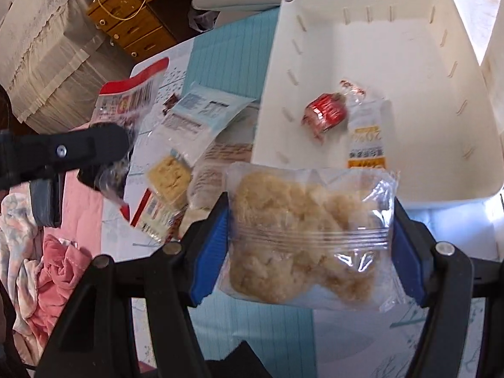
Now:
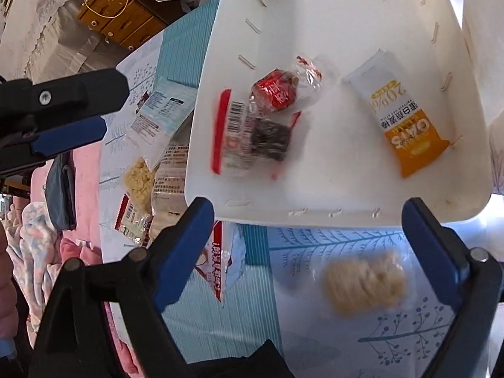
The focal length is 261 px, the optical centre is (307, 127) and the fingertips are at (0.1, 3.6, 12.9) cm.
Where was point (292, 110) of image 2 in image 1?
[341, 125]
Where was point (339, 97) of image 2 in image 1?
[379, 116]
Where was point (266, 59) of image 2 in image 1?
[307, 77]
